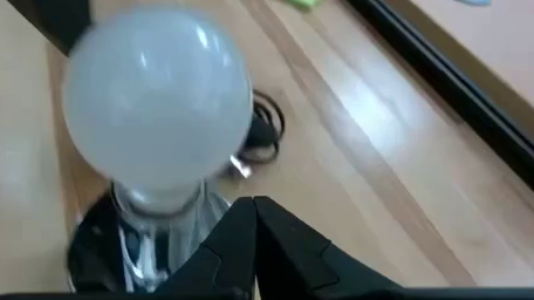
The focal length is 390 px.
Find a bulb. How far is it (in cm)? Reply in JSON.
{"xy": [156, 99], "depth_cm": 11.6}
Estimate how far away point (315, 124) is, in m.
0.310
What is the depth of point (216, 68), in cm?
12.3
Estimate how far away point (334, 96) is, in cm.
33.6
